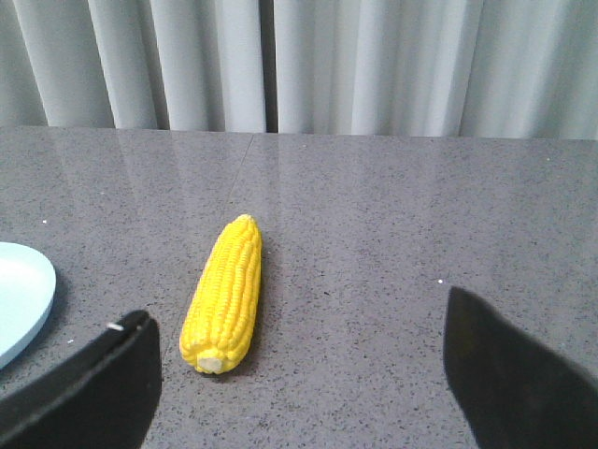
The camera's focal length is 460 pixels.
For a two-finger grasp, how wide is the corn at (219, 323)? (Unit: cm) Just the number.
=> 4.8
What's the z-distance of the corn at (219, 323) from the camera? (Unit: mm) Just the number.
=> 325
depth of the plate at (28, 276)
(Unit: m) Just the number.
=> 0.422
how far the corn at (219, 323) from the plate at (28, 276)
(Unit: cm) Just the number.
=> 21.3
